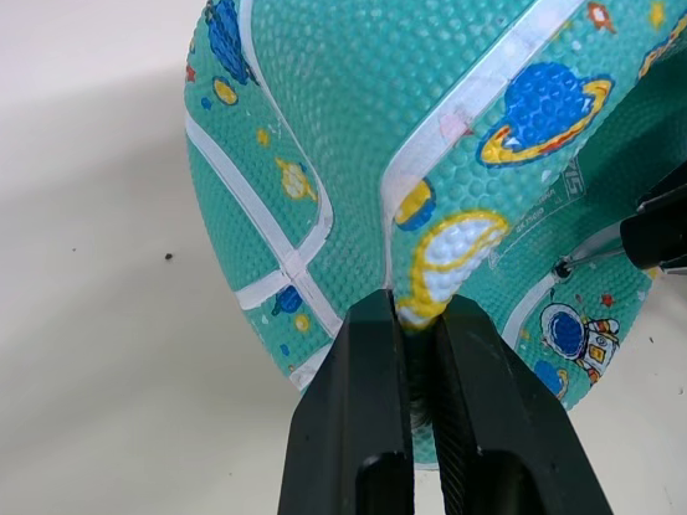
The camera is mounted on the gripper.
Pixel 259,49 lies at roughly 98mm from the camera.
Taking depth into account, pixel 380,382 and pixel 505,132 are 40mm apart.
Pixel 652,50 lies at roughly 76mm from the camera.
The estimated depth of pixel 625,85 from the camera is 74mm.
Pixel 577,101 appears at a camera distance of 71mm.
